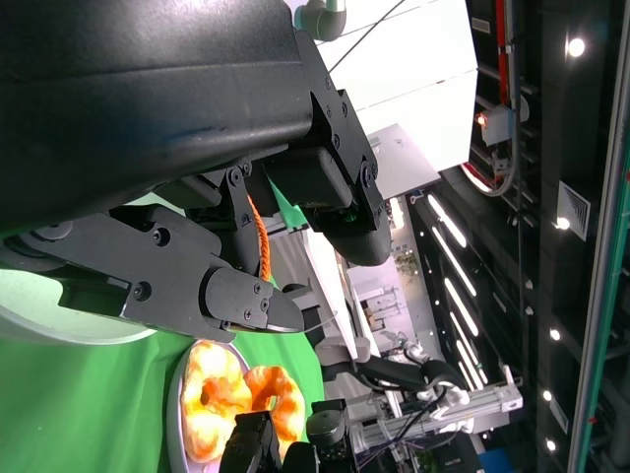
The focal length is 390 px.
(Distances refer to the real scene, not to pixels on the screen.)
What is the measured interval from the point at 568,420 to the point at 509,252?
8.284 feet

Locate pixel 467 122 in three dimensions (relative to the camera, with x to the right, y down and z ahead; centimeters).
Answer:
(84.9, -67.0, 223.6)

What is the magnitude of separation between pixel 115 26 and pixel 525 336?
20.654 feet

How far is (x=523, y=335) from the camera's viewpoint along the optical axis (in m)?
5.534

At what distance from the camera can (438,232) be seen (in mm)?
5823

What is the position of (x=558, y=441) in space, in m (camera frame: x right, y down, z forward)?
(3.524, 3.040, 5.642)

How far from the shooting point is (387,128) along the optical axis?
5.505 feet

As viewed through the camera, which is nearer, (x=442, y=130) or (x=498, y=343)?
(x=442, y=130)

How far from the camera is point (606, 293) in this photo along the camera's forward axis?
361.8cm

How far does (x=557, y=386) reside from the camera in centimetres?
524.0

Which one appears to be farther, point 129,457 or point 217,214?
point 129,457

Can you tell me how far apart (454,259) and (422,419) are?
3.651m

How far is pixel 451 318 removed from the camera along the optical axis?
6.172m

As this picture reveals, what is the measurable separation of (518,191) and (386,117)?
132.44 inches

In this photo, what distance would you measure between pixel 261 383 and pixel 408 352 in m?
2.116

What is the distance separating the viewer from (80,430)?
0.254 m

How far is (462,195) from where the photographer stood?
567.9cm

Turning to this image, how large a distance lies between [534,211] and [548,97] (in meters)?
1.655

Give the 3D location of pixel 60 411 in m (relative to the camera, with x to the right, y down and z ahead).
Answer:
(-0.169, 0.112, 0.245)

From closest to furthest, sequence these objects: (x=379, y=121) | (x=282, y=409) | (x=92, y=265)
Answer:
(x=92, y=265)
(x=282, y=409)
(x=379, y=121)

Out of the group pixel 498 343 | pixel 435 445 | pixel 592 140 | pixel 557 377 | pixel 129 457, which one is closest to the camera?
pixel 129 457

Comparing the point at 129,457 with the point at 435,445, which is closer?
the point at 129,457

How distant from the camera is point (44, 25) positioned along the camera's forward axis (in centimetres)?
5.0
